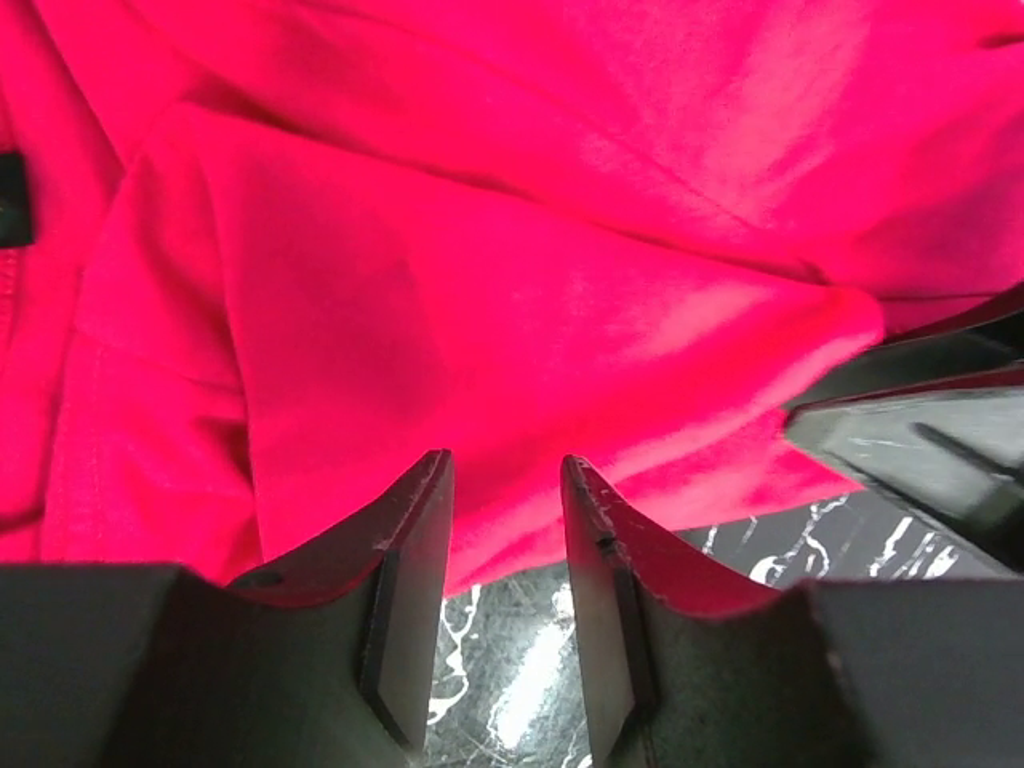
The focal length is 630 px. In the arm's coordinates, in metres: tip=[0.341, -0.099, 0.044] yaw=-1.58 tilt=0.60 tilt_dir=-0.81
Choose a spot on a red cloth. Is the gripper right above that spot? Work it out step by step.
Red cloth: pixel (354, 236)
Where the gripper would land: (481, 440)
Error right in the picture ≈ -0.026 m
Error up in the picture ≈ 0.054 m
Picture right, in the arm's axes = (cos(yaw), sin(yaw)) = (cos(-1.58), sin(-1.58)) = (-0.009, -1.000)
Picture up, in the arm's axes = (-sin(yaw), cos(yaw)) = (1.000, -0.009)
Move = error right × picture right + error up × picture up = -0.026 × (-0.009, -1.000) + 0.054 × (1.000, -0.009) = (0.054, 0.026) m
Target = tip + move = (0.341, -0.099) + (0.054, 0.026) = (0.395, -0.073) m
Distance to move = √(0.054² + 0.026²) = 0.060 m
Lined up (within 0.02 m)? 0.060 ≥ 0.02, so no
